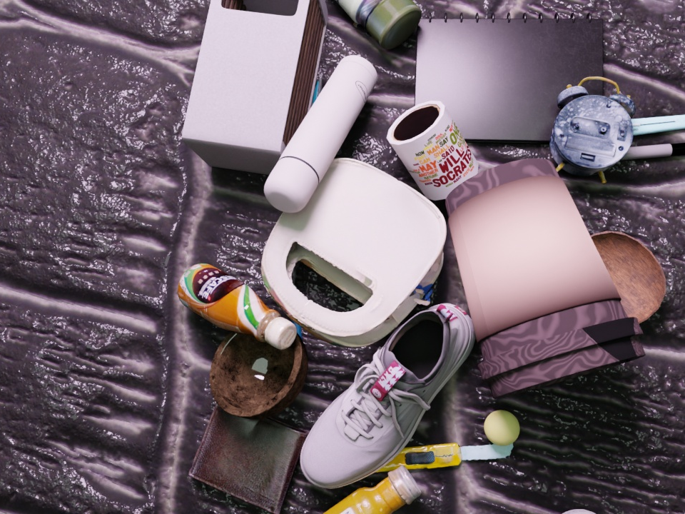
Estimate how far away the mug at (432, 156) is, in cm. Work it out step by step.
Edge pixels: (406, 110), (457, 186)
Actual span across the view ≈ 10.9 cm
Apparent span = sqrt((457 - 406)^2 + (186 - 110)^2) = 92 px
Focal length ≈ 650 px
Depth = focal length * actual span / apparent span = 650 * 10.9 / 92 = 77.0 cm
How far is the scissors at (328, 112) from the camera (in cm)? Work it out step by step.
Edge pixels: (339, 72), (327, 164)
Actual span across the view ≈ 11.8 cm
Apparent span = sqrt((339 - 327)^2 + (164 - 72)^2) = 93 px
Depth = focal length * actual span / apparent span = 650 * 11.8 / 93 = 82.5 cm
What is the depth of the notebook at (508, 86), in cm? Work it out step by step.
Edge pixels: (415, 73), (603, 73)
Actual span across the view ≈ 23.6 cm
Apparent span = 603 - 415 = 188 px
Depth = focal length * actual span / apparent span = 650 * 23.6 / 188 = 81.6 cm
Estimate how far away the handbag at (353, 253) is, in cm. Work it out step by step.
Edge pixels: (417, 190), (292, 319)
Actual span across the view ≈ 20.9 cm
Apparent span = sqrt((417 - 292)^2 + (319 - 190)^2) = 180 px
Depth = focal length * actual span / apparent span = 650 * 20.9 / 180 = 75.5 cm
